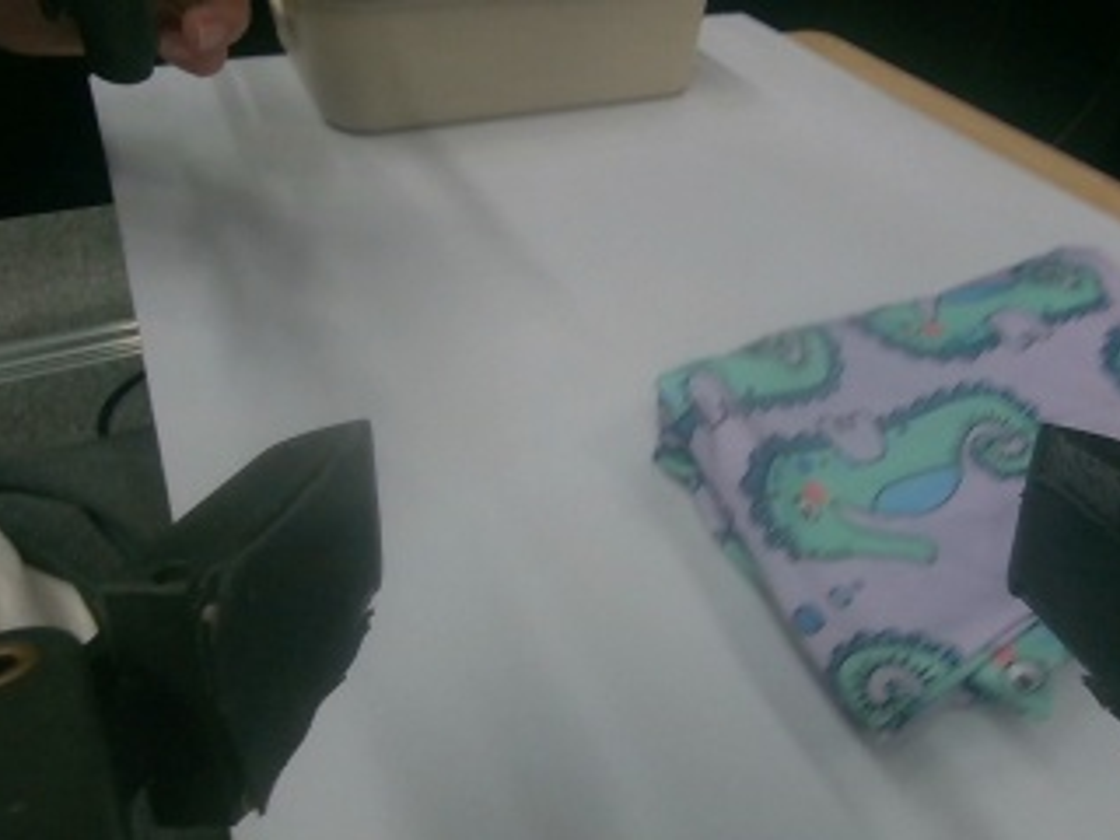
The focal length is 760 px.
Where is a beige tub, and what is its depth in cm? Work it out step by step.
Location: (491, 54)
Edges: (295, 66), (694, 66)
Size in pixels = 694 - 295 = 399 px
True size ≈ 24.9 cm
Distance from the camera = focal length · true size / size in pixels = 760 · 24.9 / 399 = 47.4 cm
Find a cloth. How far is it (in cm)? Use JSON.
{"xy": [960, 456], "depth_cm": 25.6}
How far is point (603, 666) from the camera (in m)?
0.216
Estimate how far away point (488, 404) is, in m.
0.290
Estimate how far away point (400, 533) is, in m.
0.244
